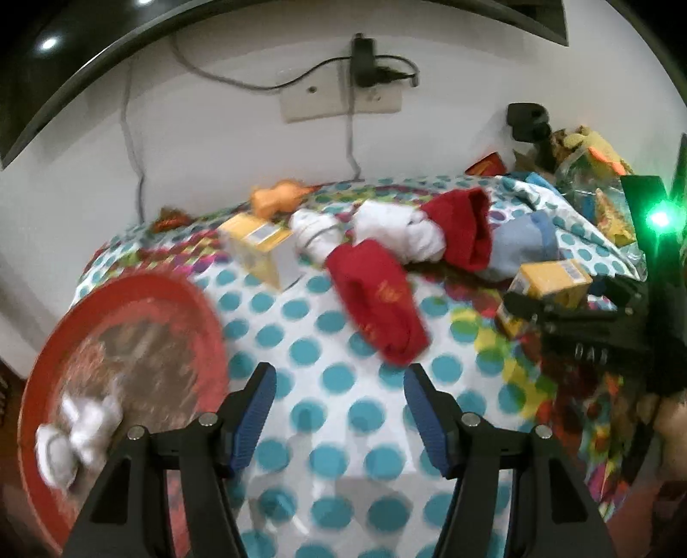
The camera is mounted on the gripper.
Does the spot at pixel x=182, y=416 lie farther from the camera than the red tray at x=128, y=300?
no
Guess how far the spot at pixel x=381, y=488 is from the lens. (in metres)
It's roughly 0.12 metres from the lens.
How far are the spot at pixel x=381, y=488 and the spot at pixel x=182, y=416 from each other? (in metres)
Straight line: 0.15 metres.
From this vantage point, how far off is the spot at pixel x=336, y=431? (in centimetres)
Roughly 15 centimetres from the viewpoint.
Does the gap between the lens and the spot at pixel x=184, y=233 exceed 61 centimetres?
no
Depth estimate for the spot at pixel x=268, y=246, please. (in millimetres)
Roughly 204 millimetres.
